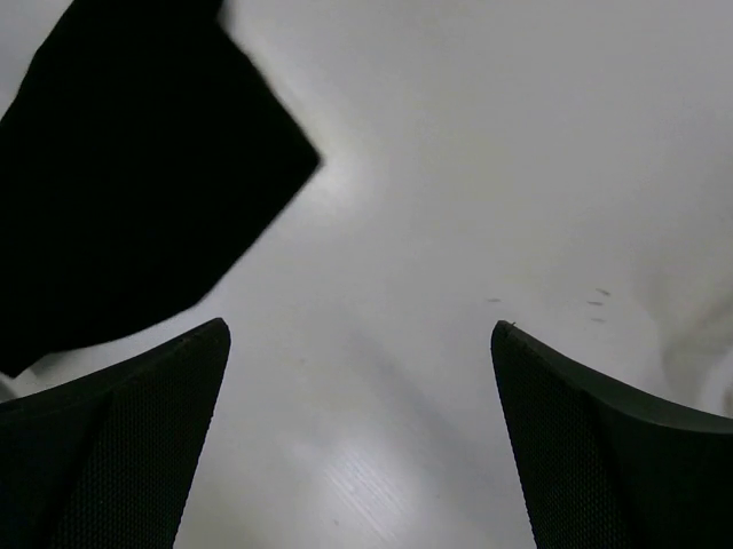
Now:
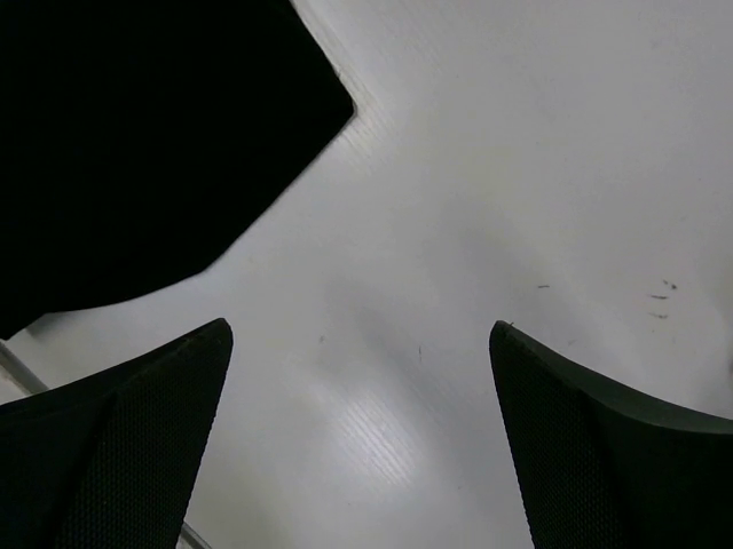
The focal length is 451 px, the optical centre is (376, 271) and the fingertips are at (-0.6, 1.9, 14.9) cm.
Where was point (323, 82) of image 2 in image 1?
[291, 139]
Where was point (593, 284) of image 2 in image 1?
[537, 296]
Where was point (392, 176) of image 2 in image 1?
[356, 213]
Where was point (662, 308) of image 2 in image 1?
[598, 313]
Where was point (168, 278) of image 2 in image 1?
[162, 313]
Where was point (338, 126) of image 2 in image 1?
[306, 174]
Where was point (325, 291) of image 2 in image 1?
[304, 317]
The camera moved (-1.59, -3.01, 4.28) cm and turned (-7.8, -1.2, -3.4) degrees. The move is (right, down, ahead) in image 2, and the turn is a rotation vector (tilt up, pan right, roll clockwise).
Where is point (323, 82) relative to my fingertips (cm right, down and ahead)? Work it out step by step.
In image 1: (291, 139)
Lens distortion: small
Corrected for the turn = (291, 139) rotated by (7.8, 1.2, 3.4) degrees = (307, 65)
Disparity in y = 65 - 82 = -17 px
Pixels from centre = 65 - 271 = -206 px
Depth = (focal length * move down - pixels from centre * move ahead) / disparity = (451 * (-3.01) - (-206) * 4.28) / (-17) = (-1357.51 - (-881.68)) / (-17) = -475.83 / (-17) = 28.0 cm
Right of the camera = (x - centre x) * depth / focal length = (323 - 376) * 28.0 / 451 = -3.3 cm
Down from the camera = (y - centre y) * depth / focal length = (82 - 271) * 28.0 / 451 = -11.7 cm
From the fingertips = (right, down, depth) - fingertips = (-3.3, -11.7, 28.0) - (-0.6, 1.9, 14.9) = (-2.7, -13.6, 13.1) cm
Would the fingertips close on that exact spot? no
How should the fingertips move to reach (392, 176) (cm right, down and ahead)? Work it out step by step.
In image 1: (356, 213)
Lens distortion: small
Corrected for the turn = (356, 213) rotated by (7.8, 1.2, 3.4) degrees = (370, 148)
Disparity in y = 148 - 176 = -28 px
Pixels from centre = 148 - 271 = -123 px
Depth = (focal length * move down - pixels from centre * move ahead) / disparity = (451 * (-3.01) - (-123) * 4.28) / (-28) = (-1357.51 - (-526.44)) / (-28) = -831.07 / (-28) = 29.7 cm
Right of the camera = (x - centre x) * depth / focal length = (392 - 376) * 29.7 / 451 = 1.1 cm
Down from the camera = (y - centre y) * depth / focal length = (176 - 271) * 29.7 / 451 = -6.3 cm
From the fingertips = (right, down, depth) - fingertips = (1.1, -6.3, 29.7) - (-0.6, 1.9, 14.9) = (1.7, -8.2, 14.8) cm
Would the fingertips close on that exact spot? no
